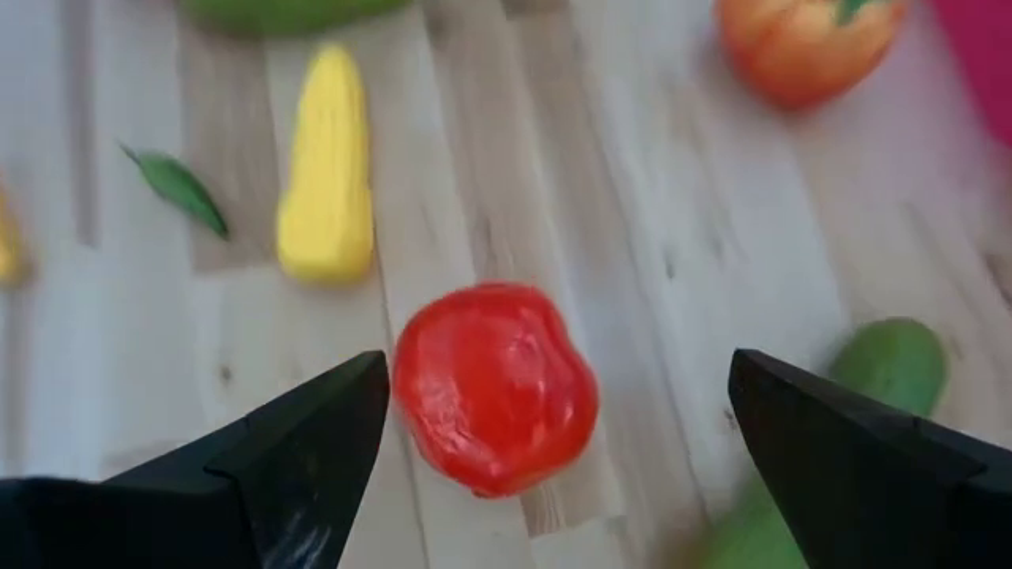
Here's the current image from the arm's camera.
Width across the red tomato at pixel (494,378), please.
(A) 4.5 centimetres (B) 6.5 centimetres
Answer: (B) 6.5 centimetres
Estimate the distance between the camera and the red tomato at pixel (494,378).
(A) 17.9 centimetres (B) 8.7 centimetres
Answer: (A) 17.9 centimetres
